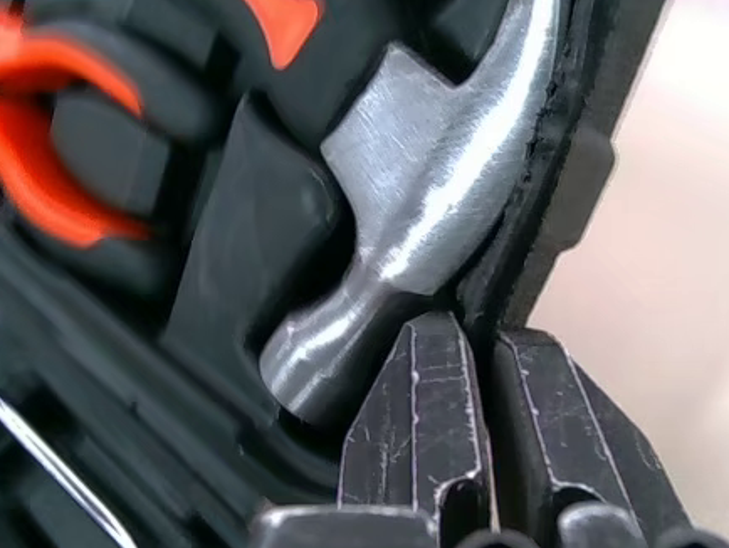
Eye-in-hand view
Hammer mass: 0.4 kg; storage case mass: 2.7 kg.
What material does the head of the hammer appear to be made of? Shiny metal, probably steel
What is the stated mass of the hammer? 0.4 kg
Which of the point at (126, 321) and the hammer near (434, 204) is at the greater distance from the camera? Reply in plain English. The point at (126, 321) is further.
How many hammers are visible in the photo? There is one hammer visible in the photo.
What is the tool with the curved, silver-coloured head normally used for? It is normally used for driving nails into surfaces and pulling them out.
